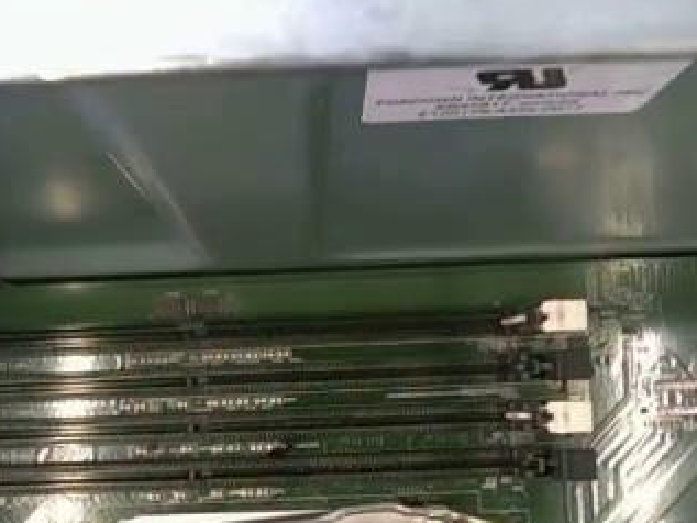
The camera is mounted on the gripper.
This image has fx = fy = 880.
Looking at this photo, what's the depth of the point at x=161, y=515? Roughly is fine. Its depth is about 19 centimeters.
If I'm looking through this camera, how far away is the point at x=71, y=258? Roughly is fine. Close to 18 centimeters.
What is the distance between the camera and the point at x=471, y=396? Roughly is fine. About 19 centimeters from the camera.
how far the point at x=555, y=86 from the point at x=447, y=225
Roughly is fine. I'd say 7 centimeters.
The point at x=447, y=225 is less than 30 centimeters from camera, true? yes
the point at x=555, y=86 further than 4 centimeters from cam yes
